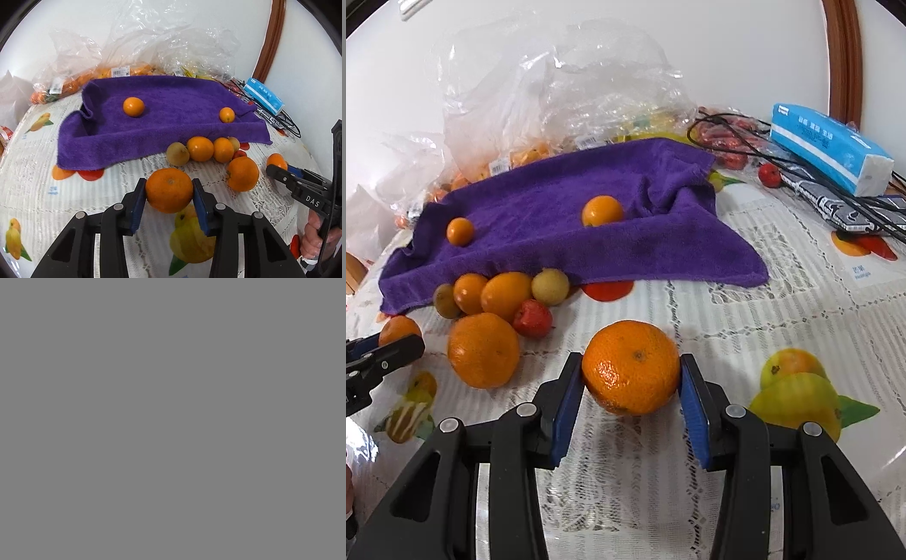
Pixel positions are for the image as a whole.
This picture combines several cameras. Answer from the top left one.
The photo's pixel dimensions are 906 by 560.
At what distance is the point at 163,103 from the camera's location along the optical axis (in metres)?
0.25

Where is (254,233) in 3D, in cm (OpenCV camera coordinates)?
(4.6, 4.6, 4.9)

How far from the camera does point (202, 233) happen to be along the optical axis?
0.354 ft

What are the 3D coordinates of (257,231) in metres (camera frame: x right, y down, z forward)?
(0.047, 0.044, 0.048)

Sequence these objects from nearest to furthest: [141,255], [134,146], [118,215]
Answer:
[118,215]
[141,255]
[134,146]

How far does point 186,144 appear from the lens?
0.542ft

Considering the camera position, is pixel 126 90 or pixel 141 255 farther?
pixel 126 90

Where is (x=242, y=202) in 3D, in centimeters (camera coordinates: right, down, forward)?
(9.2, 6.9, 13.7)

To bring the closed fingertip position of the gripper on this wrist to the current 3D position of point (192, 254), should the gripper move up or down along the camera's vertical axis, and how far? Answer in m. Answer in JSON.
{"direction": "down", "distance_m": 0.063}

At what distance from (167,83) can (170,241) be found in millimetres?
321

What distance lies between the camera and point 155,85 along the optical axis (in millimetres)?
293

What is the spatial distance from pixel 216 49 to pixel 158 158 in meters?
0.31

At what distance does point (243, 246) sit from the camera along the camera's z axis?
0.293 feet

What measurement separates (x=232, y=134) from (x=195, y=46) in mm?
251

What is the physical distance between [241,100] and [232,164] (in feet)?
0.69

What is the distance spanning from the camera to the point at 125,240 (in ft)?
0.31

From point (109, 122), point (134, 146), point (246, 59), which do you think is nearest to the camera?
point (134, 146)

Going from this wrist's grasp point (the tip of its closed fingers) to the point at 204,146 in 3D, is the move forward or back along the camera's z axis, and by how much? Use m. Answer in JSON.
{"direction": "forward", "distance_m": 0.027}

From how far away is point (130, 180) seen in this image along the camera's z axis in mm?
140

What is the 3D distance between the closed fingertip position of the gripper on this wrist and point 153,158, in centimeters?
4.5

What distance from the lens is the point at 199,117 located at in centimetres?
24.0

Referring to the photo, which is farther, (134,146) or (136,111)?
(136,111)

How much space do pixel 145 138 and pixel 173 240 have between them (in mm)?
111

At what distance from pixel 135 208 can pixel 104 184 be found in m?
0.08

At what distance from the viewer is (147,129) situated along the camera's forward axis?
14.4 centimetres

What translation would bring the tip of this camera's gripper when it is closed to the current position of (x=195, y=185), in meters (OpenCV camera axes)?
(0.021, -0.004, -0.029)

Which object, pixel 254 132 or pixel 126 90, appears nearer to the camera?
pixel 254 132
